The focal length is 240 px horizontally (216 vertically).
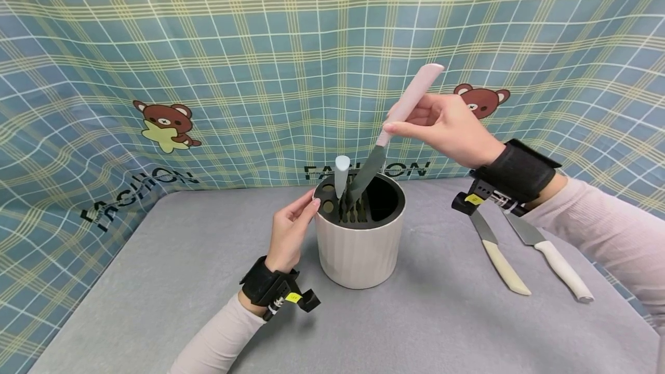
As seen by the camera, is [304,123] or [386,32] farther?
[304,123]

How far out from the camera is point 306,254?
53.4cm

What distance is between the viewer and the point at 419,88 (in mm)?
256

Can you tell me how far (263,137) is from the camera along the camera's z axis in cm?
55.5

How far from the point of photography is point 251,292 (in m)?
0.323

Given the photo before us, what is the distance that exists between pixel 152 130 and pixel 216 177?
0.197 m

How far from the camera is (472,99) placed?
49.2cm

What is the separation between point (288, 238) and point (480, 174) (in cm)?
25.0

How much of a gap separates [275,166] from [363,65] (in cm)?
35.4

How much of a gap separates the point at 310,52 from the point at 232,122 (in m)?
0.224

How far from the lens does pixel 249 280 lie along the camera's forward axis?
333mm

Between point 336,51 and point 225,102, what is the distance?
23.2 cm

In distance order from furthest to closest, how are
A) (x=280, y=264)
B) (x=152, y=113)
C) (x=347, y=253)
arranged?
(x=152, y=113), (x=347, y=253), (x=280, y=264)

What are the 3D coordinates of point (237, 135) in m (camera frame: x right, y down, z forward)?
(-0.207, -0.126, 0.541)

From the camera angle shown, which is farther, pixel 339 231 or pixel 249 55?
pixel 249 55

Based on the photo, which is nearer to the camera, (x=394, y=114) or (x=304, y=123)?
(x=394, y=114)

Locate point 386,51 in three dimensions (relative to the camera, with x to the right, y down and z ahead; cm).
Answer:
(9.5, -25.7, 41.9)

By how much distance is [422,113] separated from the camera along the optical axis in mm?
296

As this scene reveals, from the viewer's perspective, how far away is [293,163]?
0.643 m

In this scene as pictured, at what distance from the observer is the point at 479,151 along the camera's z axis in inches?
9.90

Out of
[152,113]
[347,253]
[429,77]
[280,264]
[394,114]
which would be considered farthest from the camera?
[152,113]

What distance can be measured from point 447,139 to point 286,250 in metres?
0.252

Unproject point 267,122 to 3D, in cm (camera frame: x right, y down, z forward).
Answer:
(-13.5, -15.2, 52.0)
